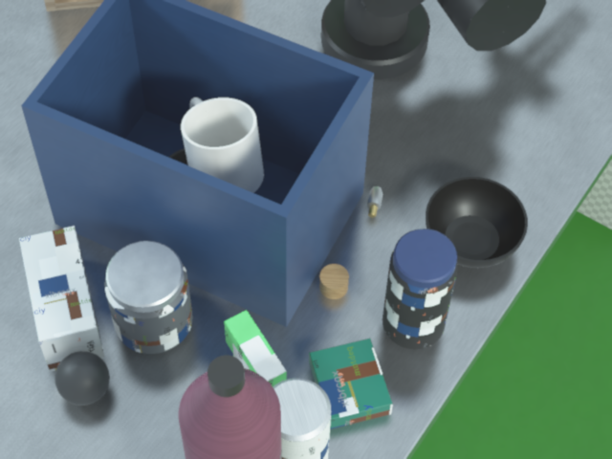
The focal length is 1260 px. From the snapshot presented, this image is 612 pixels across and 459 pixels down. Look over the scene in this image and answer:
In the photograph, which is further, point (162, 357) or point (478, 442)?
point (478, 442)

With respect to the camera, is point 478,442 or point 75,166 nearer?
point 75,166

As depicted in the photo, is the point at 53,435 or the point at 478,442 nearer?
the point at 53,435

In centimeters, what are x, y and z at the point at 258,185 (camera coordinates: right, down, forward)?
(-5.2, -4.8, 137.2)

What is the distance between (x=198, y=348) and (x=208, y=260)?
0.10 metres

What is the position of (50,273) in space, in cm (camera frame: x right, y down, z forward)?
(-27.2, 4.7, 133.9)

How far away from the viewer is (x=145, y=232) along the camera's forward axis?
4.487ft

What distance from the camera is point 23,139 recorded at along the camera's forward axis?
152.3cm

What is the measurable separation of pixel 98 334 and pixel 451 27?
2.047ft

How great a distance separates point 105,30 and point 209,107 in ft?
0.46

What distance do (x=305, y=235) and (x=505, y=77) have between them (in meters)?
0.42

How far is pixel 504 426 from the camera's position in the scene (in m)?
2.18

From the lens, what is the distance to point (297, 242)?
4.214 ft

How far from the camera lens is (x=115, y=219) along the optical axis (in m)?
1.38

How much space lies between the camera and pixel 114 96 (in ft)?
4.74

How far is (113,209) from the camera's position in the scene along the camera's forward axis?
1.36 metres

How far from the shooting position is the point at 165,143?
151.8cm
